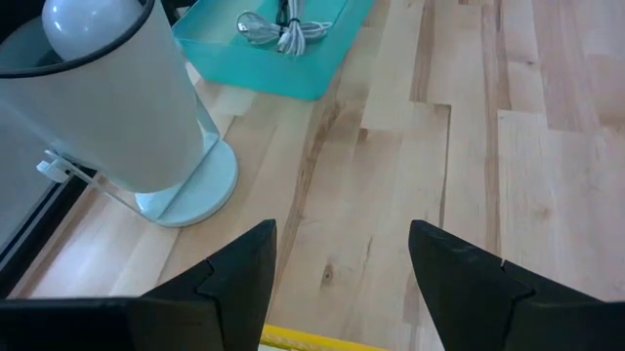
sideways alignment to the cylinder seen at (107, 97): Left by 0.12 meters.
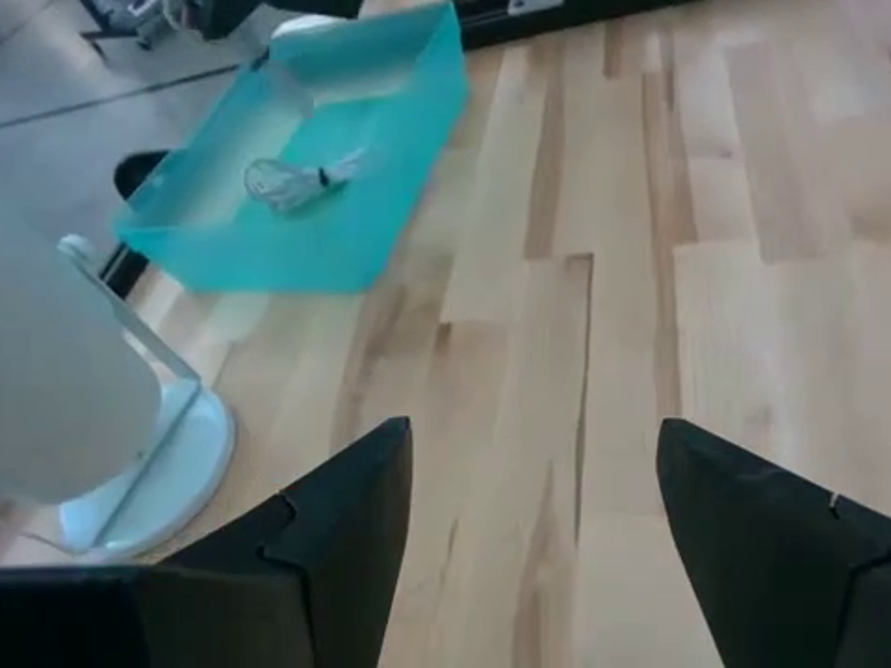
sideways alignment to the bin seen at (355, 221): Left by 0.09 meters.
